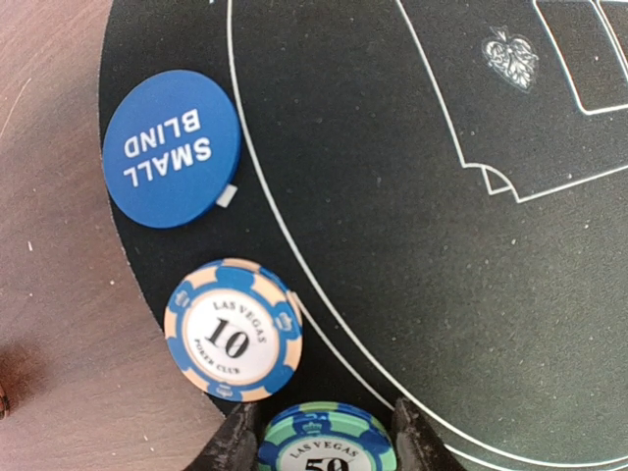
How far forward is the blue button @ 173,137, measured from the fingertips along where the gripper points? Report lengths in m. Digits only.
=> 0.029
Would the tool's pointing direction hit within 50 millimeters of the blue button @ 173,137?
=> No
